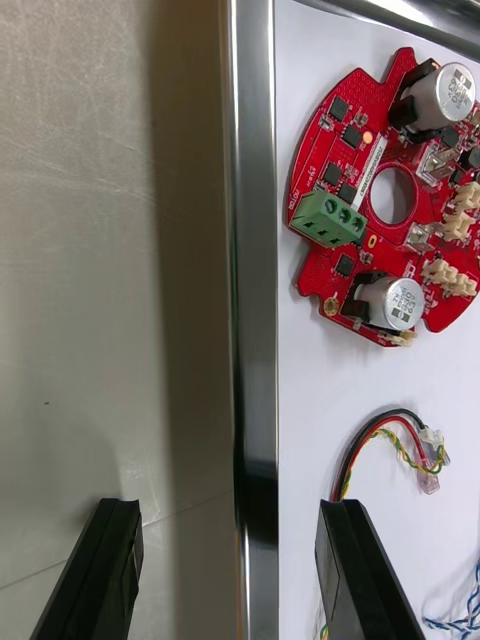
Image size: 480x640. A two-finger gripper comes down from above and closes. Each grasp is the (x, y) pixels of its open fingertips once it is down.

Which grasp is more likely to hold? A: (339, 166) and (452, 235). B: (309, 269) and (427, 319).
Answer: B

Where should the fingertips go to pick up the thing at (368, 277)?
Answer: [[364, 357], [384, 238]]

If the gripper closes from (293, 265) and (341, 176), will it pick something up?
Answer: Yes

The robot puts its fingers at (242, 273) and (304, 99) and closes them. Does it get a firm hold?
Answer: No

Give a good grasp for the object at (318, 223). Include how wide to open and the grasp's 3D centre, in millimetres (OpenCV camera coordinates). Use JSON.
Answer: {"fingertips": [[294, 271], [344, 175]], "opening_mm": 33, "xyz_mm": [26, -28, 115]}

